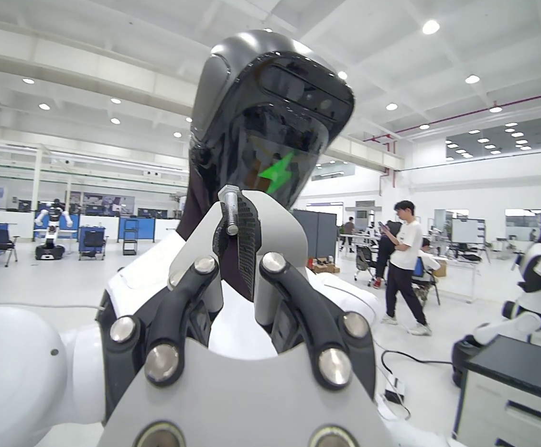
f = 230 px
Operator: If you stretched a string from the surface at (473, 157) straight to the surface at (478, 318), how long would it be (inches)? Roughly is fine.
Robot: 168 inches
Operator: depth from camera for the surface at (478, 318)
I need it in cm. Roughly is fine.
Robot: 319 centimetres
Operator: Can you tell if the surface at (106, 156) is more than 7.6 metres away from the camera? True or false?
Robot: False
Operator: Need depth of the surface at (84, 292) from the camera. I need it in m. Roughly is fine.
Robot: 2.74 metres
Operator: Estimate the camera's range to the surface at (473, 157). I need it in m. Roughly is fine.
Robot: 5.57 metres
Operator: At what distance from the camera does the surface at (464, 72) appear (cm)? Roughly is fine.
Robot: 416 centimetres
